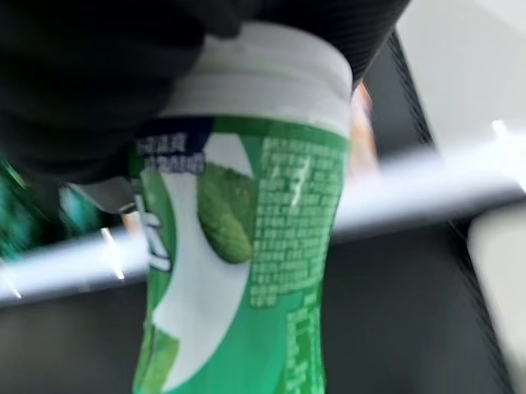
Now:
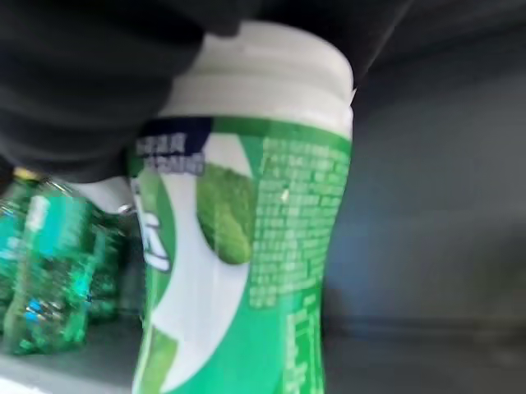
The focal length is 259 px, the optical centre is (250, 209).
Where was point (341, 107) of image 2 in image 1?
on the gripper
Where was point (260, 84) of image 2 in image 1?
moved
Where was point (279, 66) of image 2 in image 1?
moved
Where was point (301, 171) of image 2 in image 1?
moved
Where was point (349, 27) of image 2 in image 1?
on the gripper
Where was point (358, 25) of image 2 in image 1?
on the gripper
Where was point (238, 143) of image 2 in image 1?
moved
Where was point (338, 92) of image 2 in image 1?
on the gripper
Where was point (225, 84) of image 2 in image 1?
moved
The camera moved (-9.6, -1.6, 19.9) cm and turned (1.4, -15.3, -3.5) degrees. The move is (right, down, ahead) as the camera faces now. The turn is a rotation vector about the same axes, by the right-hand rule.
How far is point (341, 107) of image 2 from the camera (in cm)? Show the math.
In image 1: it moves with the camera, so can't triangulate
Estimated depth ≈ 6.5 cm
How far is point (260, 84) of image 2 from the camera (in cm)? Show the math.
In image 1: it moved, so can't triangulate
Estimated depth ≈ 5.5 cm
